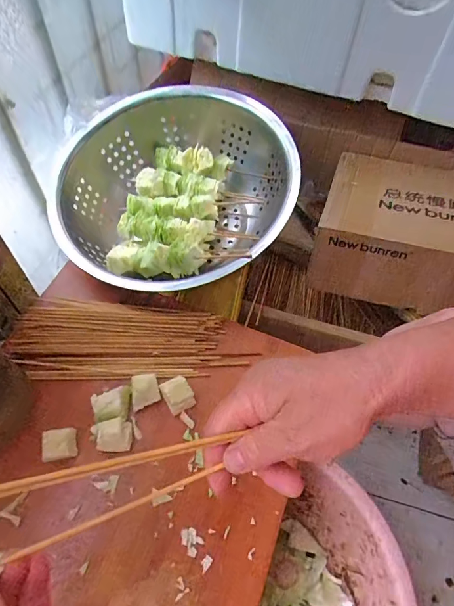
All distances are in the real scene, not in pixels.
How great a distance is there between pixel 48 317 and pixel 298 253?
417 mm

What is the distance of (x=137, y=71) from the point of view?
74.8cm

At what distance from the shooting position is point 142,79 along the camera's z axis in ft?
2.52

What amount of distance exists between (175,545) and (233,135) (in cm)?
57.6

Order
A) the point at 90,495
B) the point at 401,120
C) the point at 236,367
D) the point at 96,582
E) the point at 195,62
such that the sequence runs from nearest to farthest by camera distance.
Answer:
the point at 96,582, the point at 90,495, the point at 236,367, the point at 401,120, the point at 195,62

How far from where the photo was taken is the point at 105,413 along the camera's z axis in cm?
43.3

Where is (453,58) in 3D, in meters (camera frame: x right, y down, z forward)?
(0.274, -0.295, 0.468)

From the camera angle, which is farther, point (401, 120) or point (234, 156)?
point (234, 156)

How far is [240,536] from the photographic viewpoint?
1.312ft

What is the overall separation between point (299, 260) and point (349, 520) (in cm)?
41.1

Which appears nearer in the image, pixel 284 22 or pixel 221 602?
pixel 221 602

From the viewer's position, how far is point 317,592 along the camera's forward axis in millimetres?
554

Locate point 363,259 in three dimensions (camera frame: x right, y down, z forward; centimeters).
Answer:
(18.8, -5.9, 53.0)

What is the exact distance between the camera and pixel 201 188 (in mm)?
598

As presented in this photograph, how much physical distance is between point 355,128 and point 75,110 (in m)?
0.43

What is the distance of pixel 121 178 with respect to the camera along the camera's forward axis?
65.9 centimetres

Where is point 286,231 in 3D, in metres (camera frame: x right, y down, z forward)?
(0.104, -0.125, 0.678)

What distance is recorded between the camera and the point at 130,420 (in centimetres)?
44.6

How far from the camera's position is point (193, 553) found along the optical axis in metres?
0.39

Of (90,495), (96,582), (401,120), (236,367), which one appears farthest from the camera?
(401,120)

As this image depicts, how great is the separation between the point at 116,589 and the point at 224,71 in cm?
68.4

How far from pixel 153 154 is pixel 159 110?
0.239 feet

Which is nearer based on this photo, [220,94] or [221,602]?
[221,602]
